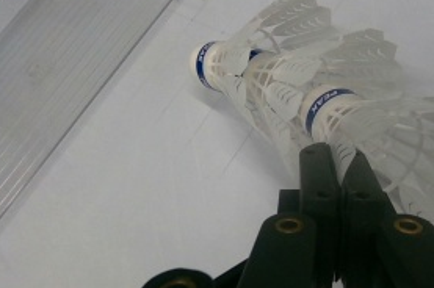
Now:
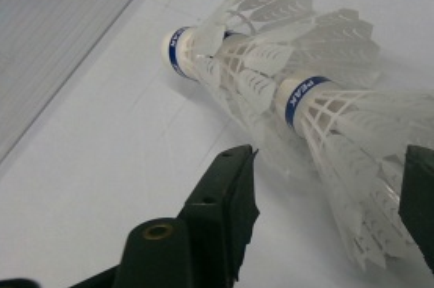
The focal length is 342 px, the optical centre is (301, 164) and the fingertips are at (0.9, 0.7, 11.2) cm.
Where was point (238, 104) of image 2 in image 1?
[264, 114]
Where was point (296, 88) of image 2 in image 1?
[319, 97]
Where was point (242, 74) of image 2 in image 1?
[270, 86]
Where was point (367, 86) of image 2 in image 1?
[386, 96]
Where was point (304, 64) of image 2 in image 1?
[329, 76]
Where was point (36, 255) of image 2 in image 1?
[74, 255]
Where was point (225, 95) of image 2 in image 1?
[251, 107]
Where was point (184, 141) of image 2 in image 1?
[209, 149]
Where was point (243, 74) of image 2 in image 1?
[271, 86]
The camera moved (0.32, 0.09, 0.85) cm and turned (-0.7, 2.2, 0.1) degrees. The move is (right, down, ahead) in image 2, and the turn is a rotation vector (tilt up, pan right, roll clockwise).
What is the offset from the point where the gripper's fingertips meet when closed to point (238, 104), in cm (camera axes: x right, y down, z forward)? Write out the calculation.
Match in image 1: (264, 114)
Lens distortion: small
Without the rotation = (264, 114) rotated by (0.7, -2.2, -0.1) degrees = (250, 110)
Parallax in x = 250 - 238 = 12 px
Pixels from centre = 250 - 301 = -51 px
Depth = (focal length * move right - pixels from centre * move ahead) / parallax = (342 * 0.32 - (-51) * 0.85) / 12 = (109.44 - (-43.35)) / 12 = 152.79 / 12 = 12.7 cm
Right of the camera = (x - centre x) * depth / focal length = (238 - 301) * 12.7 / 342 = -2.3 cm
Down from the camera = (y - centre y) * depth / focal length = (104 - 164) * 12.7 / 342 = -2.2 cm
From the fingertips = (right, down, depth) - fingertips = (-2.3, -2.2, 12.7) - (0.9, 0.7, 11.2) = (-3.2, -2.9, 1.5) cm
Would closing now pinch that exact spot? no
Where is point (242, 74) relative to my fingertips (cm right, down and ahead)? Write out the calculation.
Match in image 1: (270, 86)
Lens distortion: small, but the shift is too small to rely on once the turn is undone
Estimated depth ≈ 12.6 cm
Right of the camera = (x - centre x) * depth / focal length = (242 - 301) * 12.6 / 342 = -2.2 cm
Down from the camera = (y - centre y) * depth / focal length = (74 - 164) * 12.6 / 342 = -3.3 cm
From the fingertips = (right, down, depth) - fingertips = (-2.2, -3.3, 12.6) - (0.9, 0.7, 11.2) = (-3.1, -4.0, 1.4) cm
Would closing now pinch that exact spot? no
